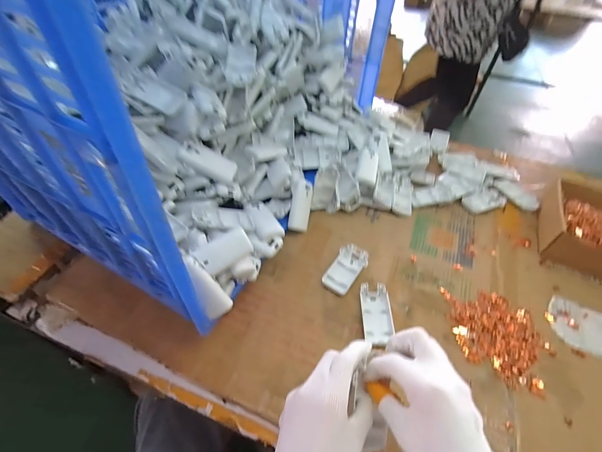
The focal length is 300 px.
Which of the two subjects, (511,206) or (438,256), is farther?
(511,206)

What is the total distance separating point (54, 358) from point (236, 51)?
153.1 centimetres

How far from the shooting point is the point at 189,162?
47.6cm

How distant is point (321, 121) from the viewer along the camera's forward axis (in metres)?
0.667

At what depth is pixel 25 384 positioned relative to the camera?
1.280 m

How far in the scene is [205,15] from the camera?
525 mm

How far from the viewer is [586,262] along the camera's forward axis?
0.504 metres

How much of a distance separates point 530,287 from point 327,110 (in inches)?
20.42

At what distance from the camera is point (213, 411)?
39.3cm

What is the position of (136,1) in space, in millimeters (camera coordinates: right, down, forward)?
(-286, -390, 517)

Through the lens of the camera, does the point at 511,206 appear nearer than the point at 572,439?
No

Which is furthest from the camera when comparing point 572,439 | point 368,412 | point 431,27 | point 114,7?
point 431,27

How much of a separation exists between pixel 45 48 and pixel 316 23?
48.4 cm

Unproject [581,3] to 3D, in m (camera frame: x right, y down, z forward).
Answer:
(1.545, -1.227, 1.592)

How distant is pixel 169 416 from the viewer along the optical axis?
0.515 meters

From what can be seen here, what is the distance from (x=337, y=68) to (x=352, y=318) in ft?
1.699

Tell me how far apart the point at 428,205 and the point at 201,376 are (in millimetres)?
514

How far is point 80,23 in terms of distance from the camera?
0.476m

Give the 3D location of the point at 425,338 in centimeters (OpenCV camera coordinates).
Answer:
(12.2, 11.0, 29.3)

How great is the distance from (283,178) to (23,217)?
449 mm

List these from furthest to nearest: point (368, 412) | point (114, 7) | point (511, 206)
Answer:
point (511, 206)
point (114, 7)
point (368, 412)

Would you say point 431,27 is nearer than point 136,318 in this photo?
No

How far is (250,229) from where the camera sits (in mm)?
483
